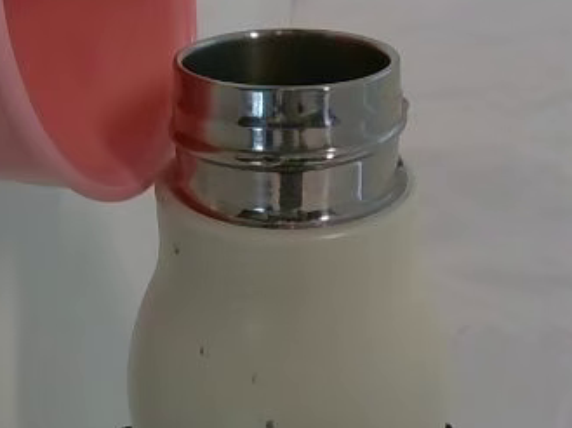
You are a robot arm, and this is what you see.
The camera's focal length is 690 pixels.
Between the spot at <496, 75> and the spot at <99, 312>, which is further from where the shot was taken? The spot at <496, 75>, by depth.
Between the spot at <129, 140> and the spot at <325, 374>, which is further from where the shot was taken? The spot at <129, 140>, by depth.
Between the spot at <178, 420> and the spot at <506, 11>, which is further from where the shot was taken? The spot at <506, 11>, by depth.
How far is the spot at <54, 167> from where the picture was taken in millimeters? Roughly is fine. The camera is 106 millimetres from the spot at <54, 167>.
